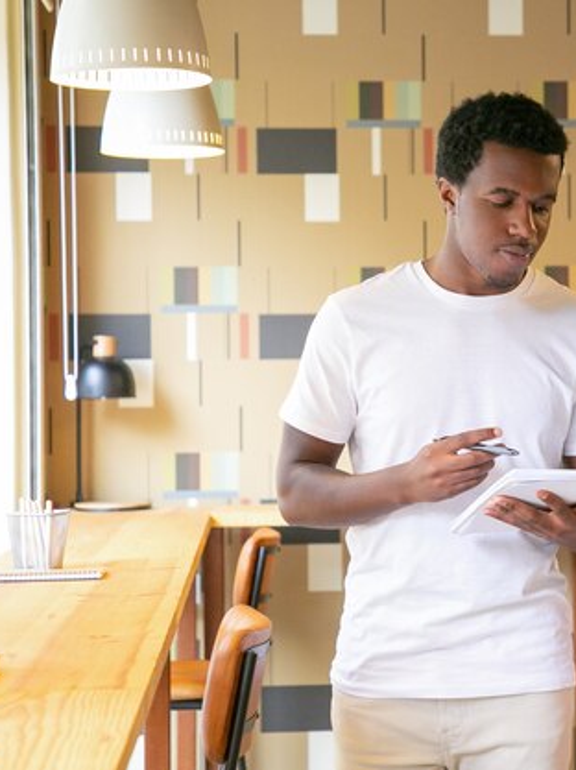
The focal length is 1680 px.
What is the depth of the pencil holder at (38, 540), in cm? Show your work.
Edges: (42, 509), (42, 571)
True size ≈ 13.6 cm
Apparent size = 571 − 509 = 62 px
Distance from the camera = focal length × true size ÷ apparent size = 1680 × 13.6 ÷ 62 = 368.5 cm
